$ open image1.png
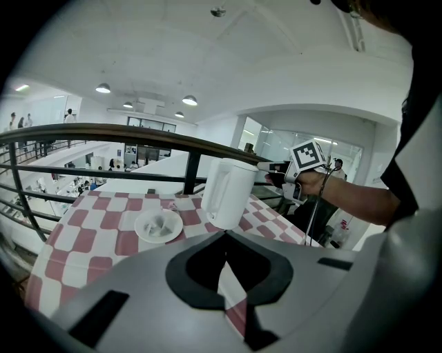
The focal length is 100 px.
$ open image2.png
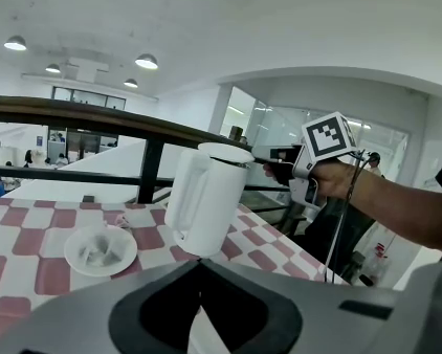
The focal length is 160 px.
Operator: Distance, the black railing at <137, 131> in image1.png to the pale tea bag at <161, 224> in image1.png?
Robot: About 40.2 cm.
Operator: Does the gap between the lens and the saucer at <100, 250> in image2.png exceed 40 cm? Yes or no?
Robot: No.
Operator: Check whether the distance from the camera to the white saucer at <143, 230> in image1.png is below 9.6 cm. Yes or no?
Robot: No.
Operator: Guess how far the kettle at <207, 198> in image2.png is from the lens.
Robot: About 32.8 cm.
